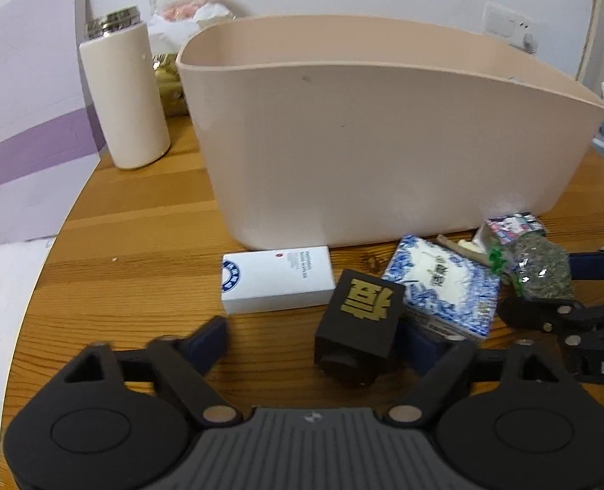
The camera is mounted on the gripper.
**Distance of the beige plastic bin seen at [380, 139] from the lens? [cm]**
12.8 cm

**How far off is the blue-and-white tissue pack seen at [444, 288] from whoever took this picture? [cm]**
14.8 cm

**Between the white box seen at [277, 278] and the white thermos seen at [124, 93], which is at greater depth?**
The white thermos

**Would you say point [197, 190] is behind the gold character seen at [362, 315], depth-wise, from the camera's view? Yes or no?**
Yes

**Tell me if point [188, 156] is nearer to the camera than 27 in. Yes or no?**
Yes

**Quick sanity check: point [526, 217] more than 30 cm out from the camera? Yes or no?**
No

